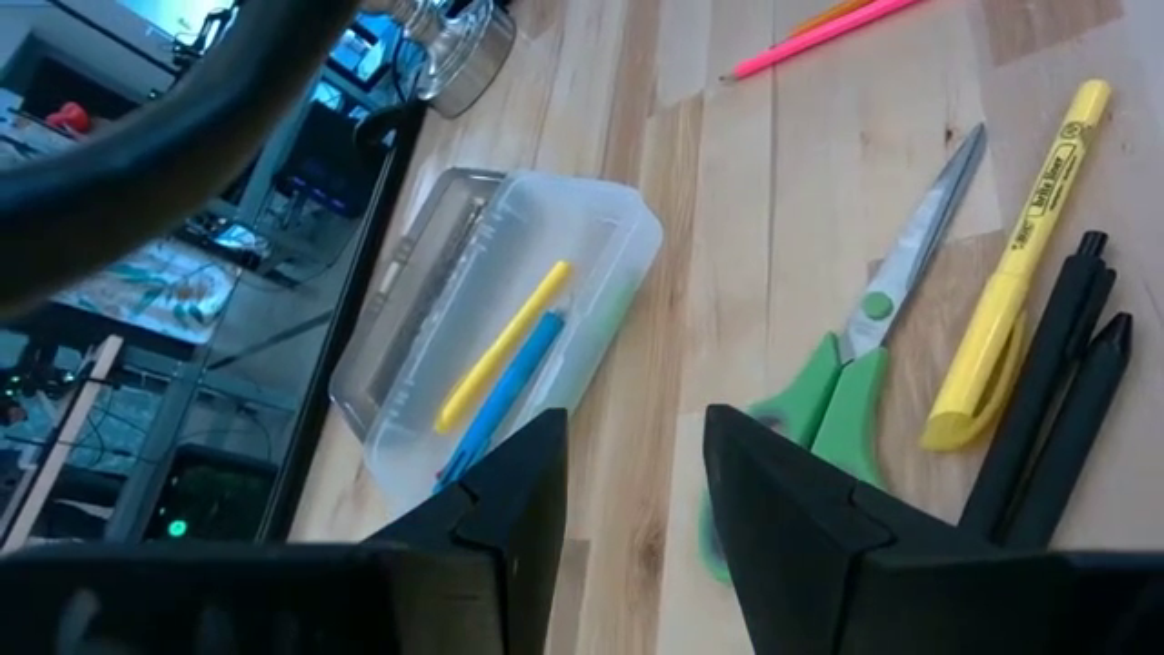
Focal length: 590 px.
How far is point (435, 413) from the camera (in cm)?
39.6
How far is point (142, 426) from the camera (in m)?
2.841
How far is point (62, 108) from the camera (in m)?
3.096
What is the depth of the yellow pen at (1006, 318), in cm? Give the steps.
Physical size ≈ 13.4 cm
Edges: (949, 450), (1108, 85)
Apparent size = √((1108 - 949)² + (450 - 85)²) = 398 px
Depth = focal length · physical size / apparent size = 590 · 13.4 / 398 = 19.9 cm
